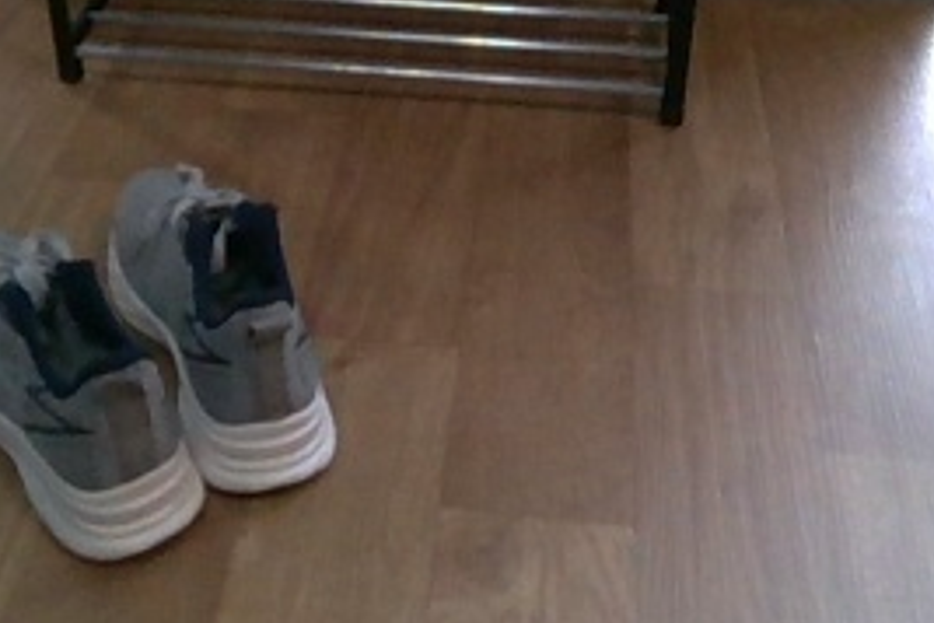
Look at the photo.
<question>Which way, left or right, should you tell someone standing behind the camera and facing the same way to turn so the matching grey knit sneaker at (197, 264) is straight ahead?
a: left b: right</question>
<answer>a</answer>
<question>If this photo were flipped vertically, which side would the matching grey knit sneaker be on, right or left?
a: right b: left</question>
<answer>b</answer>
